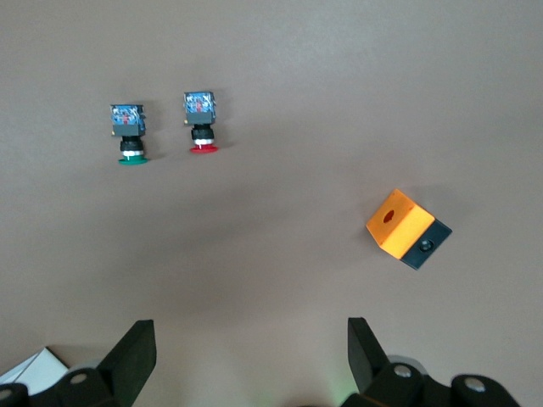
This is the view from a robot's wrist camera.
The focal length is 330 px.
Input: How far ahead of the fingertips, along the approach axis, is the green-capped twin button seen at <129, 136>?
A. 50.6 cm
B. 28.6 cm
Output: B.
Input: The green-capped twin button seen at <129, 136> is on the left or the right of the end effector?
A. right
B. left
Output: B.
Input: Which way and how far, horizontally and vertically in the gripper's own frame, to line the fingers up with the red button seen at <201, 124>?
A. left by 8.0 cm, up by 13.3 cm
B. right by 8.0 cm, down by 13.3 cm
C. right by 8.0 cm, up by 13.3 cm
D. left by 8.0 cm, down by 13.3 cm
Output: A.
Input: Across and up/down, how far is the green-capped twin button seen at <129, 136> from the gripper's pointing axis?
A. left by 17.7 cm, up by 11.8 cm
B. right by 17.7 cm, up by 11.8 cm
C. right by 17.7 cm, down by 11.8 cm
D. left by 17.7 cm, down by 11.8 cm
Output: A.
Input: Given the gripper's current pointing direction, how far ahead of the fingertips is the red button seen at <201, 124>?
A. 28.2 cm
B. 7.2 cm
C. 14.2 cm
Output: A.
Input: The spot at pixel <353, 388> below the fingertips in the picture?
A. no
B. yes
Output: B.
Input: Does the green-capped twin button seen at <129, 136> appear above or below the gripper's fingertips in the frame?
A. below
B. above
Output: B.
